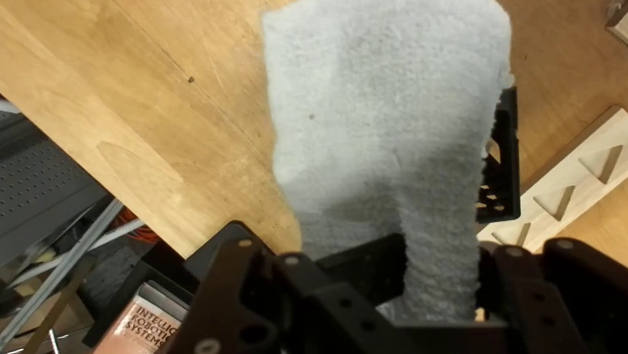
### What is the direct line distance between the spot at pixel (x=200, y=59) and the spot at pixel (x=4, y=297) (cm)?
About 154.9 cm.

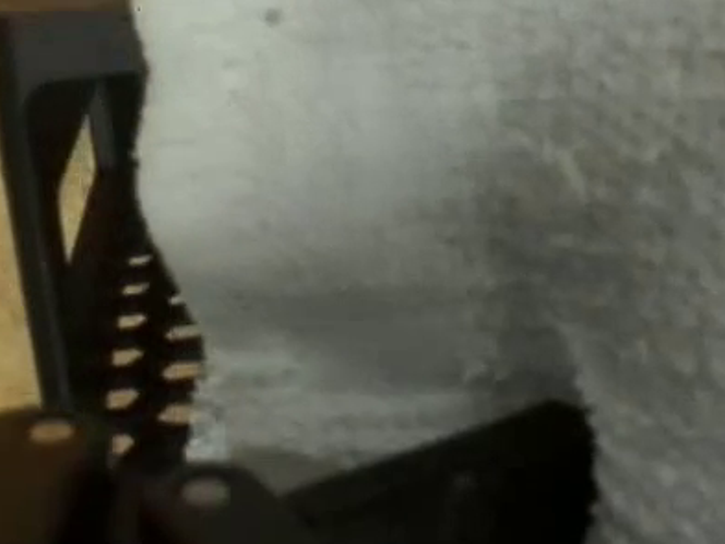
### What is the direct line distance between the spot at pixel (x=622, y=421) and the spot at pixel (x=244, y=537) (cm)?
About 4.6 cm.

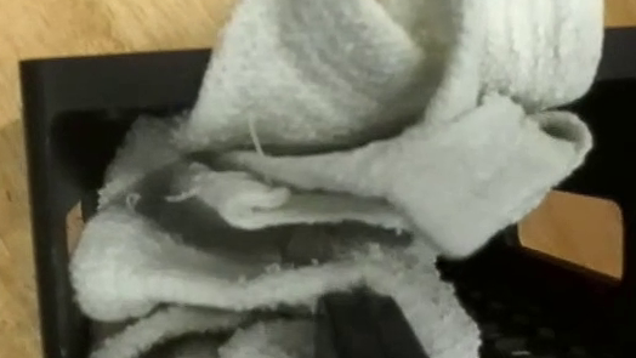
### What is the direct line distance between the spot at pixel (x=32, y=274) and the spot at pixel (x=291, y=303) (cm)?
About 15.9 cm.

